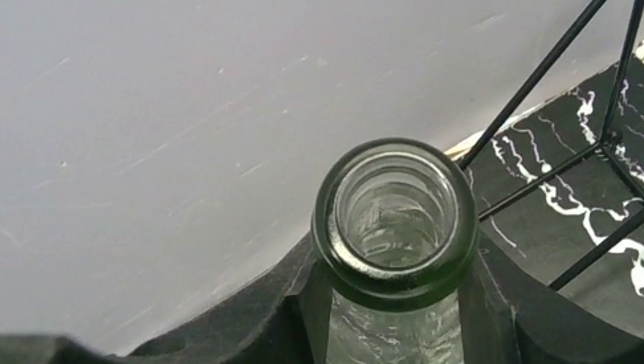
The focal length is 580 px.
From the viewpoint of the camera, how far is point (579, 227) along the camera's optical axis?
375 mm

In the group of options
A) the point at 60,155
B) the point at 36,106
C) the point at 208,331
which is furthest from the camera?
the point at 60,155

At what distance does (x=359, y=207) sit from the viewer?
0.454 ft

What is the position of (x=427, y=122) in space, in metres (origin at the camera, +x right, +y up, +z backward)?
(0.075, 0.042, -0.400)

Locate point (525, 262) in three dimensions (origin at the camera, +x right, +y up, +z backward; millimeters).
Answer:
(140, -56, -379)

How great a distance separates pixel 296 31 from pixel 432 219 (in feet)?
0.589

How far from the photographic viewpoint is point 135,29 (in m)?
0.252

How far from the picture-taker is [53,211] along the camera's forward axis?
1.044ft

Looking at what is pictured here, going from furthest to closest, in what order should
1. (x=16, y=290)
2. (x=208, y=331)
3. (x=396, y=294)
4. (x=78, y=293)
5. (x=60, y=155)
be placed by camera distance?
(x=78, y=293) > (x=16, y=290) > (x=60, y=155) > (x=396, y=294) > (x=208, y=331)

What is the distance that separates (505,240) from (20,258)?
0.966ft

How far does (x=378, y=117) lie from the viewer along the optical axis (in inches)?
14.78

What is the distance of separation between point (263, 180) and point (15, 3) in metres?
0.182

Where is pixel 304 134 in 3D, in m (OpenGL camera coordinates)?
(-0.009, 0.029, -0.358)

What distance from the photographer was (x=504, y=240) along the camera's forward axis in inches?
15.39

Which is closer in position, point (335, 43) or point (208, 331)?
point (208, 331)

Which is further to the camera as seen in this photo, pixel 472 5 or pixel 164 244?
pixel 164 244

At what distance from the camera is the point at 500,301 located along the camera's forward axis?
9.2cm

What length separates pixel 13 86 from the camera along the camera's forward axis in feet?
0.824

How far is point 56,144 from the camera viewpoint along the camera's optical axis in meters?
0.285

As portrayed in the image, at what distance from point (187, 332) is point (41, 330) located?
35.5cm

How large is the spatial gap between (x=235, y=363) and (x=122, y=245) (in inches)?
12.55

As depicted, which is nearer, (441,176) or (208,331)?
(208,331)

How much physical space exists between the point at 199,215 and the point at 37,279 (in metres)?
0.095
